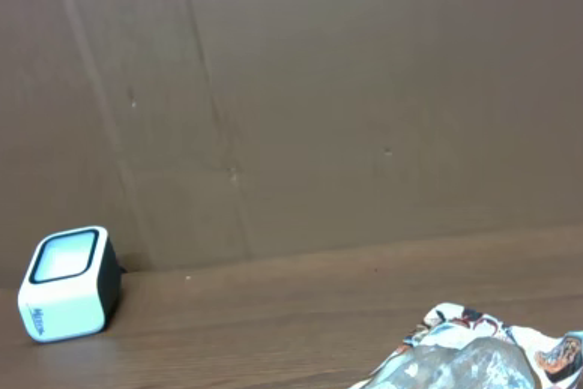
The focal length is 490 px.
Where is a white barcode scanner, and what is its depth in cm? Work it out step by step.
Position in the image: (69, 292)
Edge pixels: (19, 294), (120, 274)
Size in pixels = √((120 − 19)² + (294 − 274)²) = 103 px
Real size ≈ 11.4 cm
Depth = focal length × real size / size in pixels = 490 × 11.4 / 103 = 54.2 cm
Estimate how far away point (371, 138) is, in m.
0.57
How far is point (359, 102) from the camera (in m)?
0.56
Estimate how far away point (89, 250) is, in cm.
56.9
